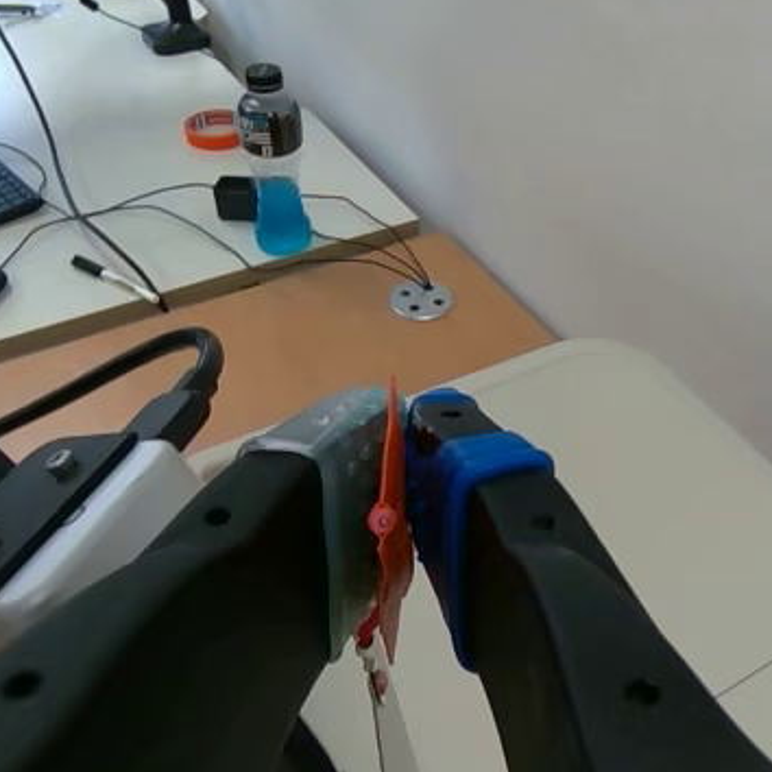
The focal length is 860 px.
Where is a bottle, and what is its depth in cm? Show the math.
Location: (269, 114)
Edges: (262, 63), (286, 253)
Size in the image = sqrt((286 - 262)^2 + (253 - 63)^2) = 192 px
Real size ≈ 22.6 cm
Depth = focal length * real size / size in the image = 860 * 22.6 / 192 = 101.2 cm
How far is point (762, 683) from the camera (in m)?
0.451
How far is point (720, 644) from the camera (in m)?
0.467
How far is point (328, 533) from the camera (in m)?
0.107
